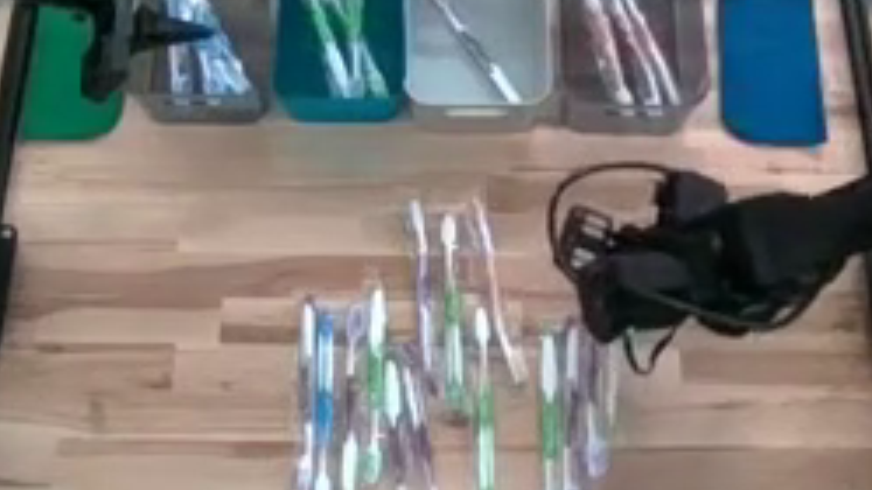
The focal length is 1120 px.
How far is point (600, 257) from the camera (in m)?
0.914
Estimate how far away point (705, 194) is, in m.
0.923
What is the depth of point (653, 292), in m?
0.793
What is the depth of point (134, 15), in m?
0.836
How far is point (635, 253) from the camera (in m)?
0.932
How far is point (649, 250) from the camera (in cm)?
92.1
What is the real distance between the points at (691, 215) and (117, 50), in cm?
47.0
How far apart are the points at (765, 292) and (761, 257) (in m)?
0.025
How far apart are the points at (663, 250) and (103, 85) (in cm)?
45.7
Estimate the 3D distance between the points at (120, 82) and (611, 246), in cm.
41.0
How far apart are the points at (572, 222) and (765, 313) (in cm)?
18.8
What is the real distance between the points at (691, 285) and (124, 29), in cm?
45.1
